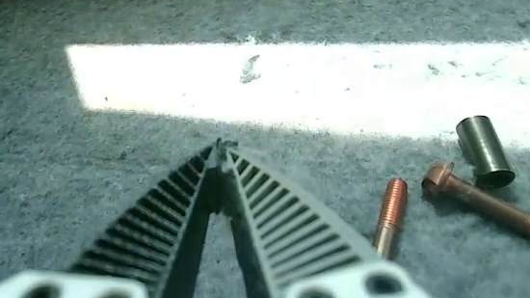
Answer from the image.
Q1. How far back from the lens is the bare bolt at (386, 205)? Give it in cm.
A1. 21.3 cm

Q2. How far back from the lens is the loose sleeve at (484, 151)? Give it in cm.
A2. 21.7 cm

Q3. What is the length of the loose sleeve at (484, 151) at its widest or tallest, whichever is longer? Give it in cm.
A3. 3.8 cm

